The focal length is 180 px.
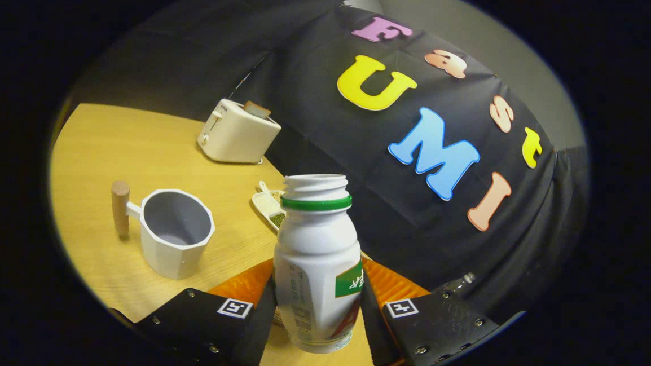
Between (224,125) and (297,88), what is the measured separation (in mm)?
540

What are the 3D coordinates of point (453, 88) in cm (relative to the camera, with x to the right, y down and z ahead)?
(60.6, -51.4, 59.8)

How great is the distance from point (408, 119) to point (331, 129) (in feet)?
1.077

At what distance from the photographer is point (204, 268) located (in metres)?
0.186

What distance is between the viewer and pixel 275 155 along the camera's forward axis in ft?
2.738

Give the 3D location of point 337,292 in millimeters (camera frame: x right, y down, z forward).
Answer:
(7, 71, 87)

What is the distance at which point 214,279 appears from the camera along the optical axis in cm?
18.0

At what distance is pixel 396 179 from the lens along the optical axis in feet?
2.234

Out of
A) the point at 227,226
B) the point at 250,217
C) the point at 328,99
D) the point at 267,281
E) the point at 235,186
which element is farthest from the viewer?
the point at 328,99

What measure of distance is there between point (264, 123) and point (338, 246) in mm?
549

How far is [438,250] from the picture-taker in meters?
0.617

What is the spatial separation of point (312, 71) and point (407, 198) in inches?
33.02

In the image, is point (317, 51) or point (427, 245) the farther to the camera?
point (317, 51)

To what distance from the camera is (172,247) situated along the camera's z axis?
0.342 feet

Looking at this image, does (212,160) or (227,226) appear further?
(212,160)

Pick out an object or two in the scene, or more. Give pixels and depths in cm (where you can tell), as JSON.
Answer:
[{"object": "wooden table", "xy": [97, 158]}, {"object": "small white dish", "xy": [269, 202], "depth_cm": 44.5}, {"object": "white bottle", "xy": [317, 259], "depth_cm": 8.7}, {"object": "white cup", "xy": [176, 233], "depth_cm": 17.2}, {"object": "cream toaster", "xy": [238, 132], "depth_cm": 47.0}]

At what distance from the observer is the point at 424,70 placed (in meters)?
0.638

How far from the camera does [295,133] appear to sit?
0.808m
